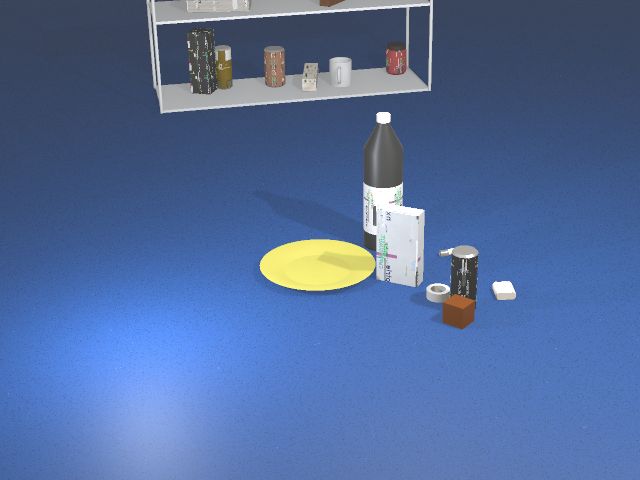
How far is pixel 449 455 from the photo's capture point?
184.6cm

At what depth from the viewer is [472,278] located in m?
2.239

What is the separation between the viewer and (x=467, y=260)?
2218mm

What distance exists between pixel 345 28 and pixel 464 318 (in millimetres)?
2359

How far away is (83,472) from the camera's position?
182.3 centimetres

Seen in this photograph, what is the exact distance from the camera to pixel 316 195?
112.29 inches

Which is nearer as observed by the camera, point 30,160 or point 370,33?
point 30,160

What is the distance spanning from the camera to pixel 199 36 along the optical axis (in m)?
3.529

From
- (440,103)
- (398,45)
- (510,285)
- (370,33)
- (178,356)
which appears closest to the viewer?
(178,356)

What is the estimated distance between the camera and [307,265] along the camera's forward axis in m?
2.482

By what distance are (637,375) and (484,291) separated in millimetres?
411

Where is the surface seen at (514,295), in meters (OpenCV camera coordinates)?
(0.400, 0.114, 2.323)

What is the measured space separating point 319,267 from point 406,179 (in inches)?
22.13

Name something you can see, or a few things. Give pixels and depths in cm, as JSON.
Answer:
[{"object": "block", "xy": [458, 311], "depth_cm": 221.0}, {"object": "box", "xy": [400, 244], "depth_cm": 236.1}]

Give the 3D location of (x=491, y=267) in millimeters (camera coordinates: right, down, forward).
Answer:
(375, 60, 2465)

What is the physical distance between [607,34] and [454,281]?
7.470 feet

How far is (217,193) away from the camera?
9.438 feet

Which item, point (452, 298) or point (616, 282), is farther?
point (616, 282)
